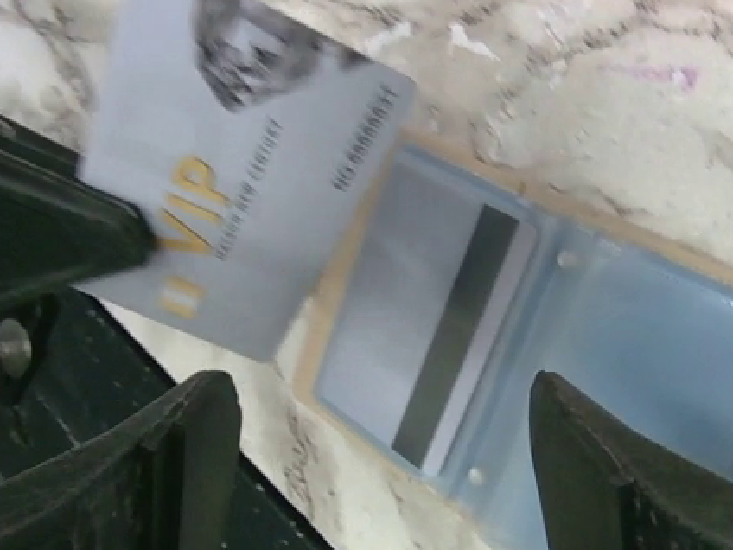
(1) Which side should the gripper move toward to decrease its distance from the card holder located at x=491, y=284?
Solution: right
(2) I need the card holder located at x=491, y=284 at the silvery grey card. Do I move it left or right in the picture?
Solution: left
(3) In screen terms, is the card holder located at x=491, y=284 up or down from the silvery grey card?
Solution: down
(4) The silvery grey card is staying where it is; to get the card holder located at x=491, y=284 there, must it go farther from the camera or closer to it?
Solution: closer
